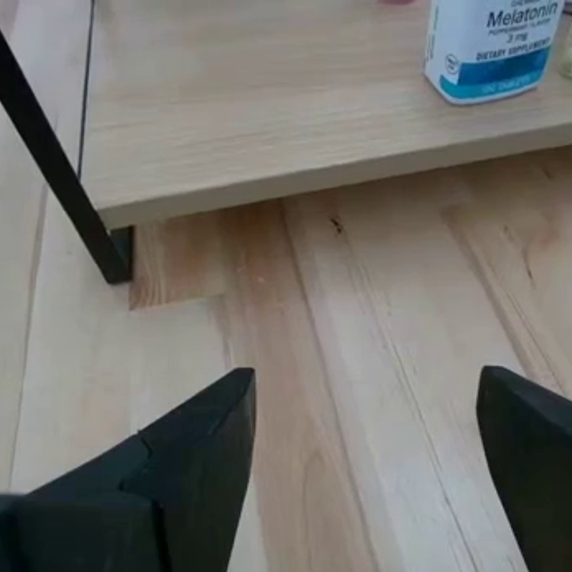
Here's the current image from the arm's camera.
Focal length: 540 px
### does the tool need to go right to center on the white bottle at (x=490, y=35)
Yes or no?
yes

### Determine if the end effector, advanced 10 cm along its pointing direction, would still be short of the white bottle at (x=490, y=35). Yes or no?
yes

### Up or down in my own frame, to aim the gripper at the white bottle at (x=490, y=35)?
up

